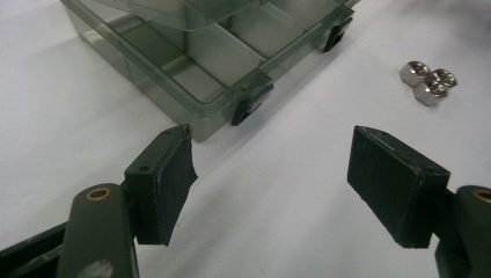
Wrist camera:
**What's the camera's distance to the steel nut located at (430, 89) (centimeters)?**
20.8

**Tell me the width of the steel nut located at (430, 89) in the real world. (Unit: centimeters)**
2.2

